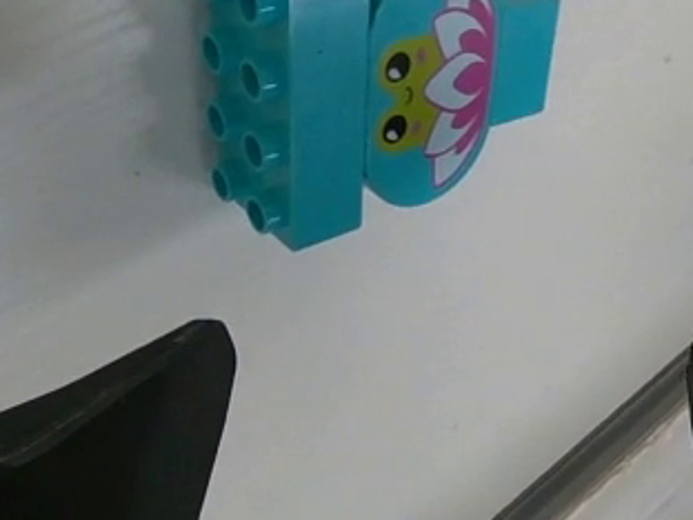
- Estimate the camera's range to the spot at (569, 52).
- The spot at (569, 52) appears at a camera distance of 269 mm.
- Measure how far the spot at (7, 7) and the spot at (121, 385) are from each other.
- The distance of the spot at (7, 7) from the spot at (121, 385) is about 88 mm.
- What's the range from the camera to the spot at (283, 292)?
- In camera coordinates, the spot at (283, 292) has a depth of 249 mm.
